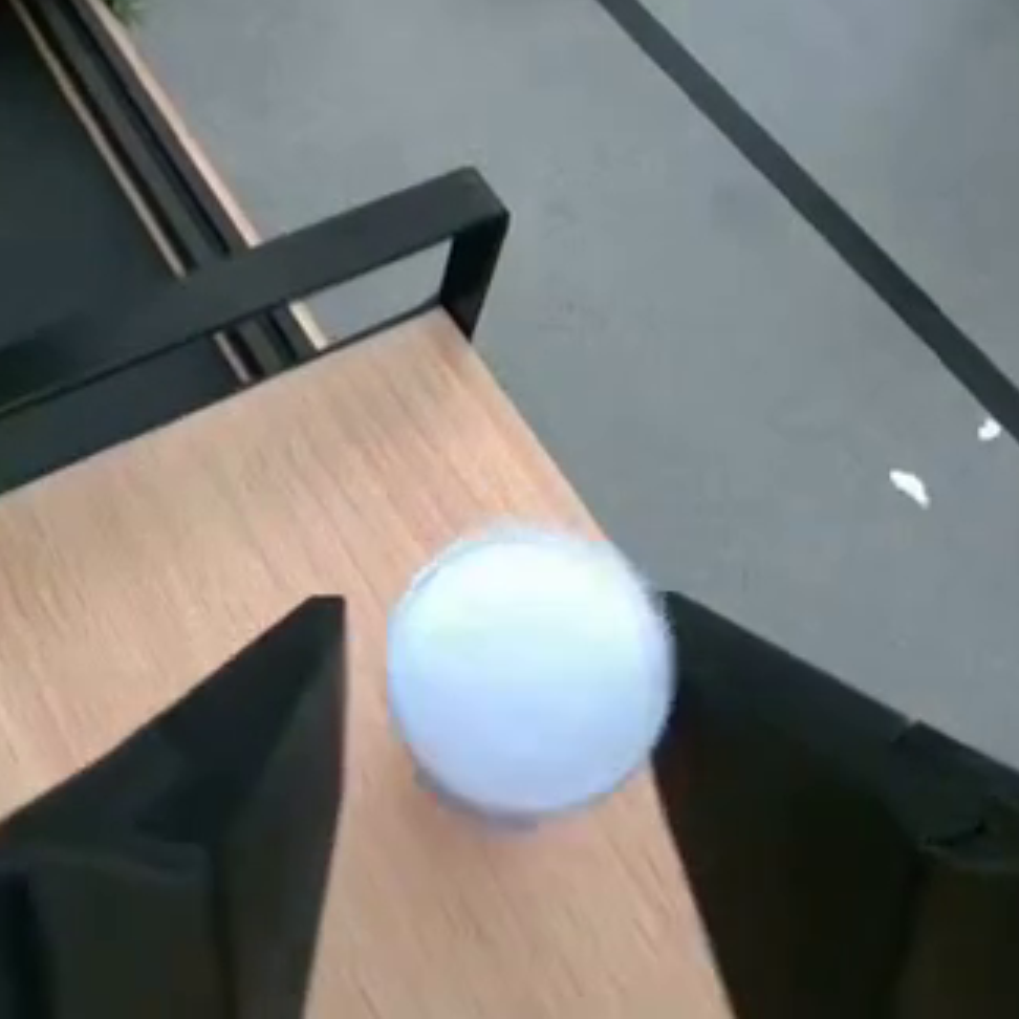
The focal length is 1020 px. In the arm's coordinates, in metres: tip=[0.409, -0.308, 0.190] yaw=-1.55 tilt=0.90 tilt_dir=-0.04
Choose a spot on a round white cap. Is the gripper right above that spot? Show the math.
Round white cap: at (529, 640)
Where the gripper would land: (488, 632)
Error right in the image ≈ 0.001 m
Error up in the image ≈ -0.006 m
Image right, in the arm's axes = (cos(yaw), sin(yaw)) = (cos(-1.55), sin(-1.55)) = (0.021, -1.000)
Image up, in the arm's axes = (-sin(yaw), cos(yaw)) = (1.000, 0.021)
Move = error right × image right + error up × image up = 0.001 × (0.021, -1.000) + (-0.006) × (1.000, 0.021) = (-0.006, -0.001) m
Goal = tip + move = (0.409, -0.308) + (-0.006, -0.001) = (0.403, -0.309) m
Length of the move = √((-0.006)² + (-0.001)²) = 0.006 m
Lined up (within 0.02 m)? 0.006 < 0.02, so yes
